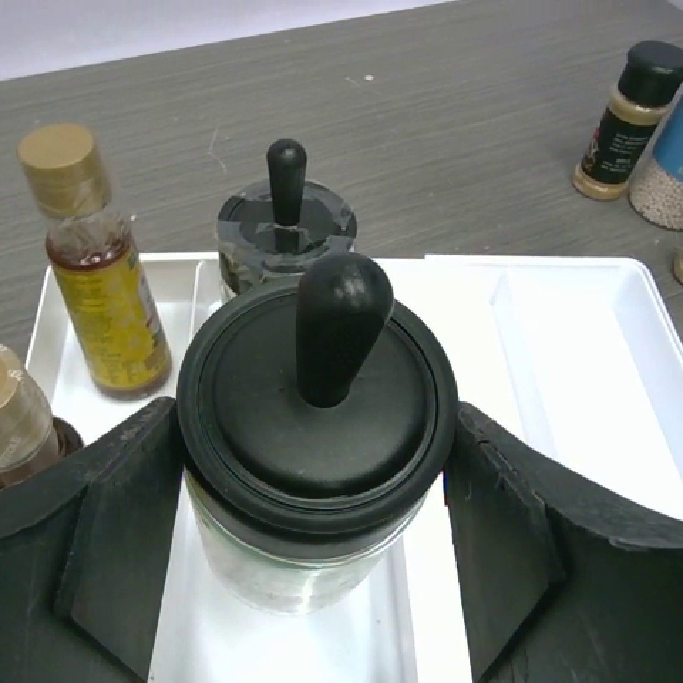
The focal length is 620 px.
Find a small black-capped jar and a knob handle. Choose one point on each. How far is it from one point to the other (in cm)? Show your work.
Small black-capped jar: at (659, 67), depth ≈ 38.4 cm
Knob handle: at (345, 290), depth ≈ 9.9 cm
Offset in the image plane ≈ 26.7 cm
Depth offset = 38.4 − 9.9 = 28.5 cm
Straight-line distance = √(offset in the image plane² + depth offset²) = √(26.7² + 28.5²) = 39.1 cm
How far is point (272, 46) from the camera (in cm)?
57.9
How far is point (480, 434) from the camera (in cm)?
11.9
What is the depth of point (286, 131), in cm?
49.8
